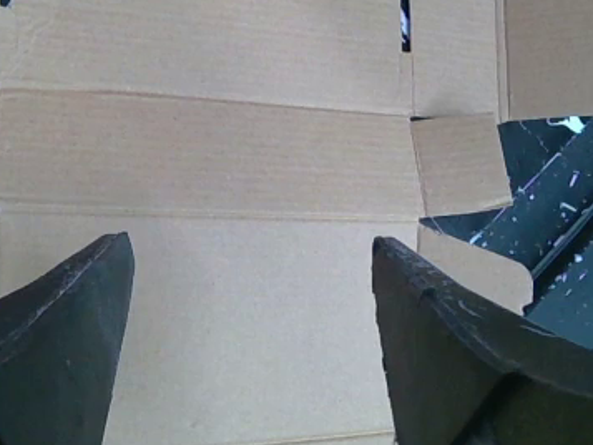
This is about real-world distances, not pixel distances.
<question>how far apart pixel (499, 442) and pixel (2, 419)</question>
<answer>0.058 m</answer>
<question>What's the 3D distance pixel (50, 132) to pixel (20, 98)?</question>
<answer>0.017 m</answer>
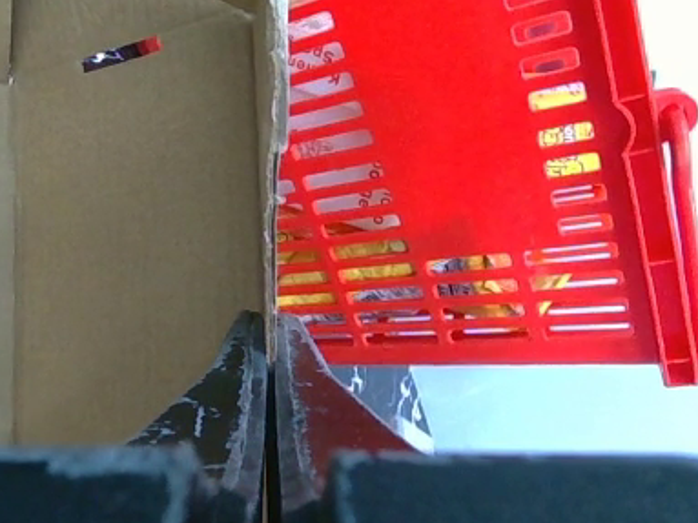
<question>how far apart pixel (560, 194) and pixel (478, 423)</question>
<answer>0.496 m</answer>
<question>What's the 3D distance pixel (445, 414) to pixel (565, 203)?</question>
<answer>0.496 m</answer>
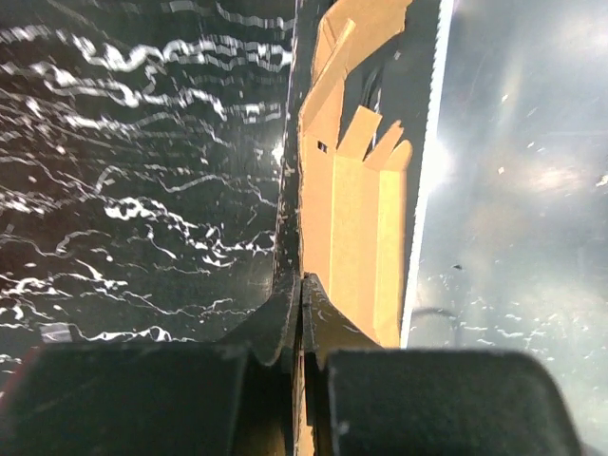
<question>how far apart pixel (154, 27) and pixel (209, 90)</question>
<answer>0.091 m</answer>
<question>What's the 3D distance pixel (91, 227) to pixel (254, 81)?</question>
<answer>0.256 m</answer>
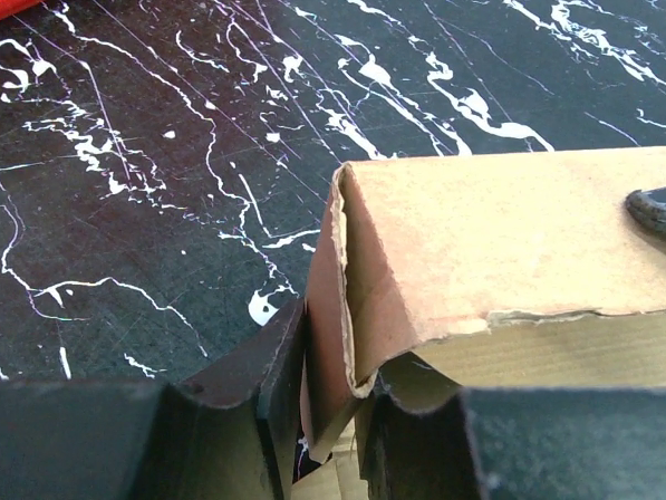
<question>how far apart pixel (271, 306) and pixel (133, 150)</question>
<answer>0.098 m</answer>
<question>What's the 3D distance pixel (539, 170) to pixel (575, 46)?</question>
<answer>0.259 m</answer>
